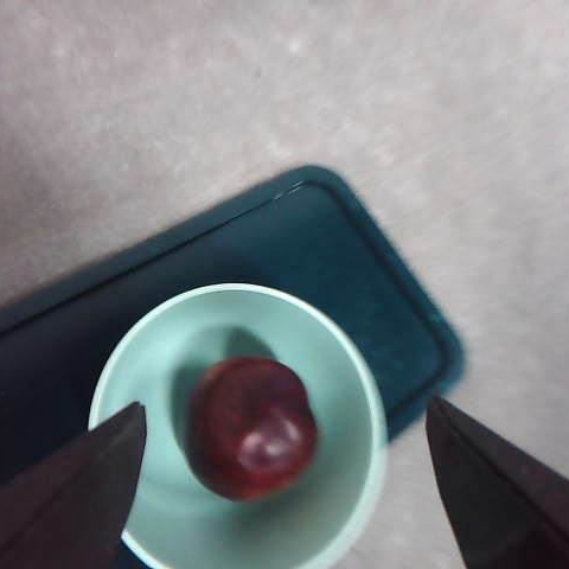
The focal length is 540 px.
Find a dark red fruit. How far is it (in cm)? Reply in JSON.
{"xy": [251, 426], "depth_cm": 21.8}
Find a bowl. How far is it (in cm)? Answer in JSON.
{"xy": [273, 325], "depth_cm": 27.4}
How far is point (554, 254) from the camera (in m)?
0.384
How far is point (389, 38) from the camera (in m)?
0.412
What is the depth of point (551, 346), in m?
0.355
